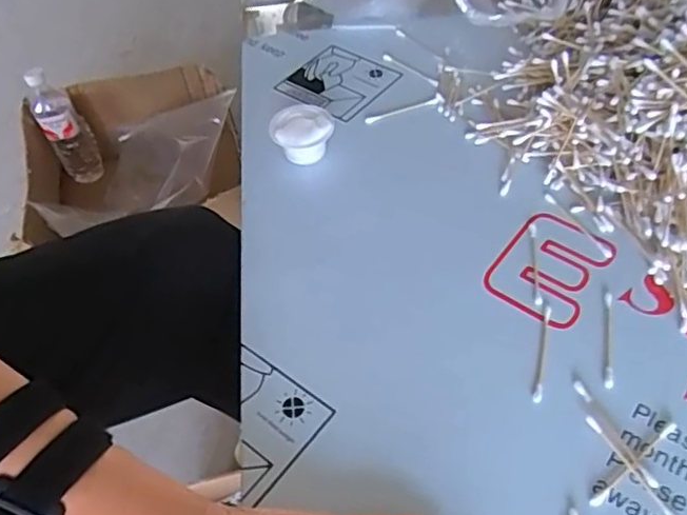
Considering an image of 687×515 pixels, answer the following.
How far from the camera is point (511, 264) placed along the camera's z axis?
440mm

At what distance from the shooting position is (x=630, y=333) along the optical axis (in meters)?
0.40

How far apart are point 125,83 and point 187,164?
0.24 meters

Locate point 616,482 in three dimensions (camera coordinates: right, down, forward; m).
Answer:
(0.156, 0.129, 0.338)

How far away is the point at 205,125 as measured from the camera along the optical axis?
1.08 m

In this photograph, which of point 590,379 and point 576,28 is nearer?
point 590,379

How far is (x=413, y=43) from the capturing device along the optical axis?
0.62 m

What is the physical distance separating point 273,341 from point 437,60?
0.34 m

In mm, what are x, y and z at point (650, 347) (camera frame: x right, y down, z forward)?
(203, 59, 391)

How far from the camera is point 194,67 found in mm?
1153

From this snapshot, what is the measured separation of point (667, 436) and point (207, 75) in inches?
40.69

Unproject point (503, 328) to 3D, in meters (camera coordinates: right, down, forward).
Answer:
(0.109, 0.048, 0.407)

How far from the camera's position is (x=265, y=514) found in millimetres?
323

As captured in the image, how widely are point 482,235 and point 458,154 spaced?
0.10 m

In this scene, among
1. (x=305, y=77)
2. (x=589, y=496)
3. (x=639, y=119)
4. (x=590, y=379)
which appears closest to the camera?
(x=589, y=496)

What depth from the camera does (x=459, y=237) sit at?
0.45 m

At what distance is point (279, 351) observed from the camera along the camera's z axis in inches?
16.17

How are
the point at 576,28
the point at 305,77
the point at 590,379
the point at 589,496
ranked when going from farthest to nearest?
the point at 305,77 > the point at 576,28 > the point at 590,379 > the point at 589,496

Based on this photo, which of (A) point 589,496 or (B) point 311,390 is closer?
(A) point 589,496

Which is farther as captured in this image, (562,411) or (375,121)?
(375,121)

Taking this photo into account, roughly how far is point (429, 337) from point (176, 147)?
79.0 cm

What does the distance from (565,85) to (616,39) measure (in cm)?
8.2

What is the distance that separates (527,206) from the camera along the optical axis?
1.557 ft
